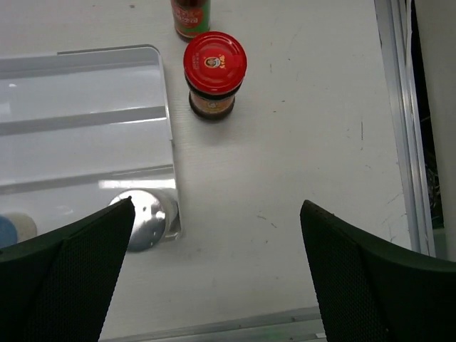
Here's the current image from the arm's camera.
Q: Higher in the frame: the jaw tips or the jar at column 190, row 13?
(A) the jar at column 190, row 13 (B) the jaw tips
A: A
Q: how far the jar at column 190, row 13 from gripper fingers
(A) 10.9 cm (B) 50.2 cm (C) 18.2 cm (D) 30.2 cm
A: D
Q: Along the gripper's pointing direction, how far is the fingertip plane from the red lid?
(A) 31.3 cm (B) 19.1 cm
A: B
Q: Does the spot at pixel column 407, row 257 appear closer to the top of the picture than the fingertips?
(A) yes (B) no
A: B
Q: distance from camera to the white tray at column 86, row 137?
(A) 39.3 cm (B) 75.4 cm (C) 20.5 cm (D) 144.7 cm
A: A
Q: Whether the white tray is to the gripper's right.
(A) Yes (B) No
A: B
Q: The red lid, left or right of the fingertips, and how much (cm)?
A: 0.9 cm to the left
